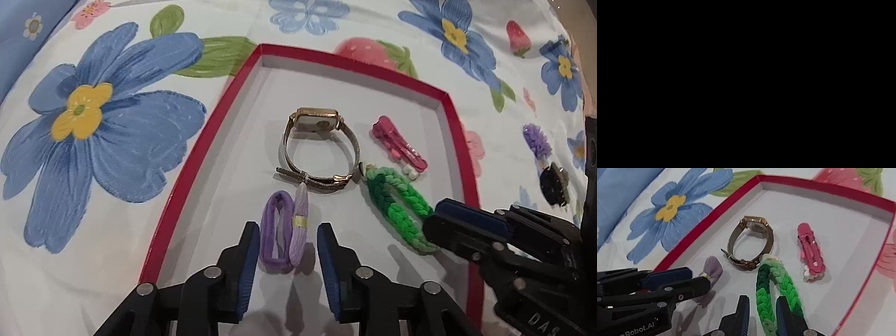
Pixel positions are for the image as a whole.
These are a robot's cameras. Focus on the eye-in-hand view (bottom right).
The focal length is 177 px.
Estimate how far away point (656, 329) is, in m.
0.10
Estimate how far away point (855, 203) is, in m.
0.17
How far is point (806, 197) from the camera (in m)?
0.22
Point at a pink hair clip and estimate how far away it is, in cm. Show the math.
Location: (810, 250)
Endpoints: (800, 254), (820, 248)
Size in the image = sqrt((820 - 800)^2 + (254 - 248)^2) = 21 px
Actual size: about 2.0 cm
Depth = focal length * actual size / size in the image = 177 * 2.0 / 21 = 16.9 cm
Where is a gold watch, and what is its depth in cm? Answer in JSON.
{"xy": [753, 241], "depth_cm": 20.8}
